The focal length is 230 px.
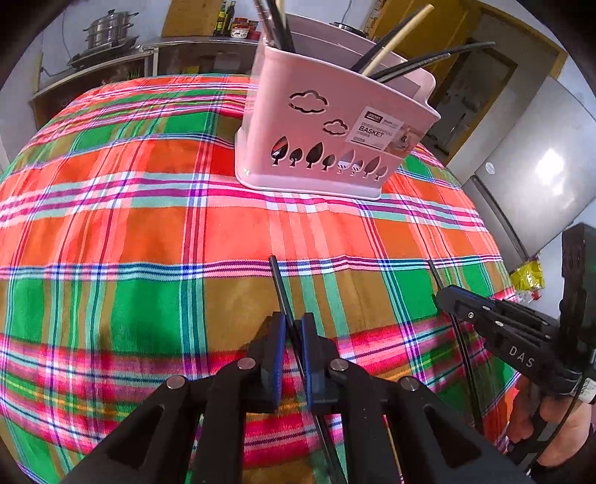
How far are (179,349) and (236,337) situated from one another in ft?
0.105

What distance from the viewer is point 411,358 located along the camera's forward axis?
0.449ft

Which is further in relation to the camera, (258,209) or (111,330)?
(258,209)

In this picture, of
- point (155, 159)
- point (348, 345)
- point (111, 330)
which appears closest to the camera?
point (111, 330)

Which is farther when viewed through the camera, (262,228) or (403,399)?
(262,228)

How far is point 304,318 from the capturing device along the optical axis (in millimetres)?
113

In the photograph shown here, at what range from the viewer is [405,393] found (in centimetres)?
6.1

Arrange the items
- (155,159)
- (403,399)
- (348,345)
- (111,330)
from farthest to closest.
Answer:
1. (155,159)
2. (348,345)
3. (111,330)
4. (403,399)

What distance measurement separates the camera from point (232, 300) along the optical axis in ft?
0.407

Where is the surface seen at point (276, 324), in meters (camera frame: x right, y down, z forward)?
(-0.009, 0.032, 0.110)

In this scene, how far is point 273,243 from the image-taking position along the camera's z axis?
151 mm

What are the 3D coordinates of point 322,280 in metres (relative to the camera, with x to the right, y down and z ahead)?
(0.018, 0.013, 0.148)

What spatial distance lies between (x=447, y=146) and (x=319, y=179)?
4083 millimetres

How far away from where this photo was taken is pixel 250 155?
0.518ft

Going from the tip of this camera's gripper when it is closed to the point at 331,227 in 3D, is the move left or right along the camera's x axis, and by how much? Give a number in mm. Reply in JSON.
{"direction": "right", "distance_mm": 28}

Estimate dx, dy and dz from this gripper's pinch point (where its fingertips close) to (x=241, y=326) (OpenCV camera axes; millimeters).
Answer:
(-29, 1, -12)

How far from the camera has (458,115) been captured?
8.005ft

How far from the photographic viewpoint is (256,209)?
160mm

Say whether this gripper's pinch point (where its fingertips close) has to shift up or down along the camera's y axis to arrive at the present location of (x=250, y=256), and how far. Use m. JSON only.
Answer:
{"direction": "up", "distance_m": 0.037}

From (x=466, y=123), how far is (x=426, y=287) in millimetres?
4213

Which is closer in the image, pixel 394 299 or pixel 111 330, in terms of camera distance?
pixel 111 330

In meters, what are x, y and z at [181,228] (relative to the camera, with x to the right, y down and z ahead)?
(-0.074, -0.021, 0.135)

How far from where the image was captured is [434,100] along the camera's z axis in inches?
86.50

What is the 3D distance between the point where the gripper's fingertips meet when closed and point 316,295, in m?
0.021

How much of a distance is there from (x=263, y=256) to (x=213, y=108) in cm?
19.4

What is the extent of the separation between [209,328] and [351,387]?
0.258ft

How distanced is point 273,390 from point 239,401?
0.014 m
